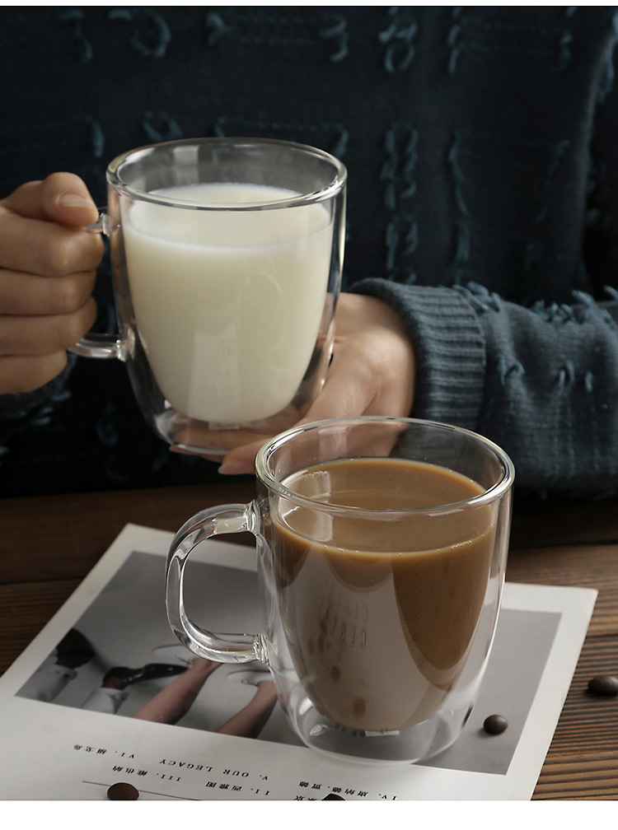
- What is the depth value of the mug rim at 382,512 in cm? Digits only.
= 43.6
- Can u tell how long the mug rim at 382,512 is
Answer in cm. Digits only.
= 8.5
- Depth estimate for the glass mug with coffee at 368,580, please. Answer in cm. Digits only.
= 44.5
